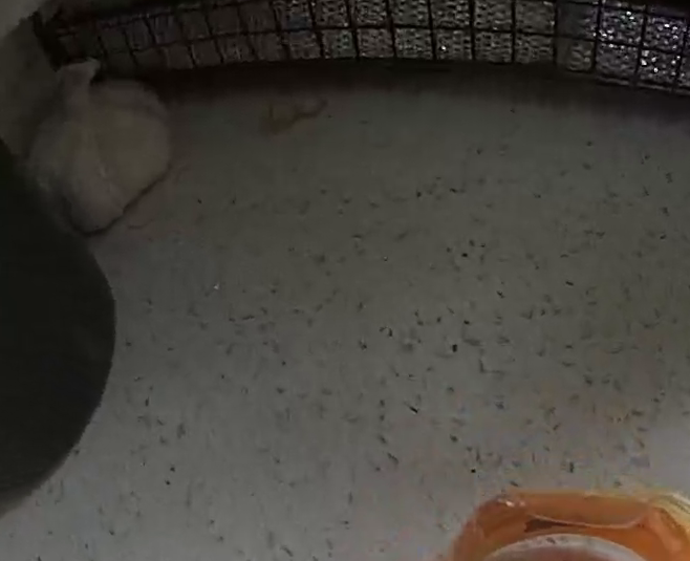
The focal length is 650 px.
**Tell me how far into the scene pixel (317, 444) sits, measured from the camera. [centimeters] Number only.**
14.7

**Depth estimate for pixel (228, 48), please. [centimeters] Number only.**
21.1

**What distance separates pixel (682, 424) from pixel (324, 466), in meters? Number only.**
0.083

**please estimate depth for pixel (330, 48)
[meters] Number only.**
0.206

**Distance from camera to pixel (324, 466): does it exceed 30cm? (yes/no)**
No.

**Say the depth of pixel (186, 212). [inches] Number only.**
7.9

